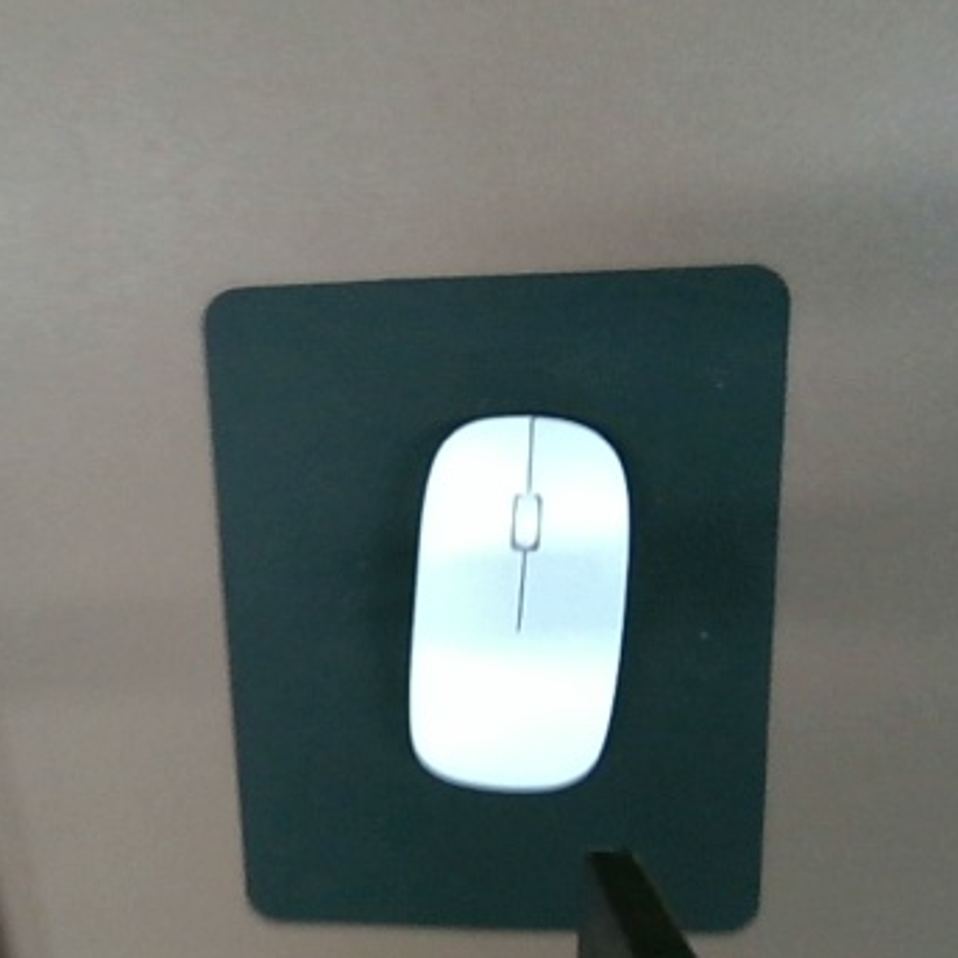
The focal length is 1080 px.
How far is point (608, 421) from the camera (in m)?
0.308
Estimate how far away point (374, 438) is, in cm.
31.7
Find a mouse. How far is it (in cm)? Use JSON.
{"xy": [522, 580], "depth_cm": 29.1}
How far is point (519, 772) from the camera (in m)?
0.317
